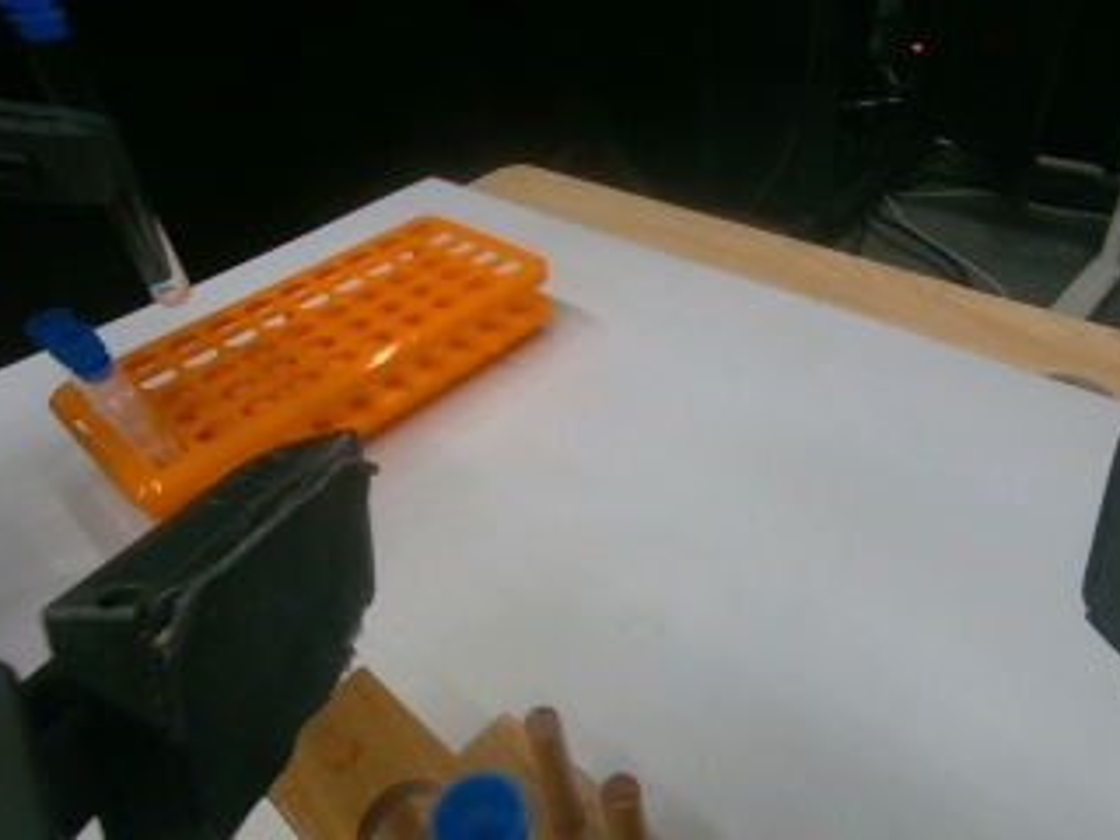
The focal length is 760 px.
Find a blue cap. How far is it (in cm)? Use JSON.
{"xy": [484, 803], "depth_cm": 13.2}
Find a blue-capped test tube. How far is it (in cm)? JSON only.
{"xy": [64, 337], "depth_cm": 29.1}
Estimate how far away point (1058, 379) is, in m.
0.429
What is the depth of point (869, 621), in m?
0.298
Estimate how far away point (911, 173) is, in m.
2.035
